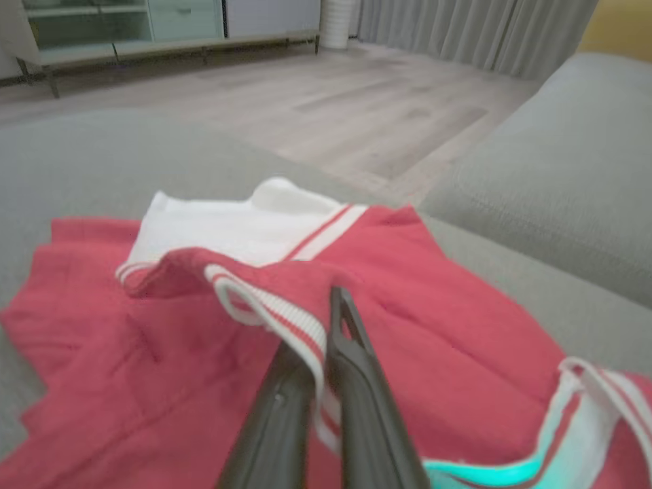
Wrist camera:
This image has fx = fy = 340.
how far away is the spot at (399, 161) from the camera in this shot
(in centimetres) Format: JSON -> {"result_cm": 130.5}
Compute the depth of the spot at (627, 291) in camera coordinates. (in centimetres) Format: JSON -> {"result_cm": 33.9}
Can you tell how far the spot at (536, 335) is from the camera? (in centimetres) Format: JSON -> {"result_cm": 13.8}
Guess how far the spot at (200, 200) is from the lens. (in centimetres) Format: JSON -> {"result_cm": 25.6}
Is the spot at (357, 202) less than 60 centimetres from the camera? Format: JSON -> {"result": true}
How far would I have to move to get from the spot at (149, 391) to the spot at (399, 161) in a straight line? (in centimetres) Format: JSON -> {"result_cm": 128.9}
